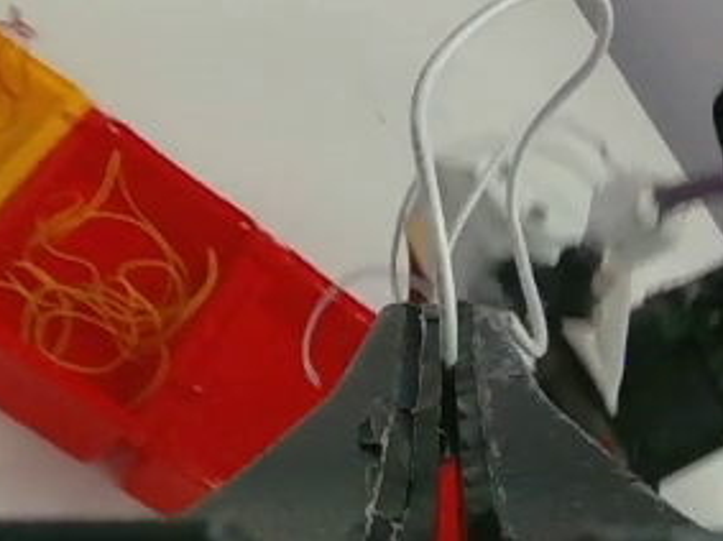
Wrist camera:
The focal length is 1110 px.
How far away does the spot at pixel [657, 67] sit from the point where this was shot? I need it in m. 0.972
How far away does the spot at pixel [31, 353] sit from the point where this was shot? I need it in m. 0.520
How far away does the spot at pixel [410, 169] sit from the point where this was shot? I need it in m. 0.793
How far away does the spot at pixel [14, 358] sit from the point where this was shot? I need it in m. 0.518
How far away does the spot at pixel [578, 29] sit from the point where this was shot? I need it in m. 0.963
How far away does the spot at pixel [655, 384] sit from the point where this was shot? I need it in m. 0.338
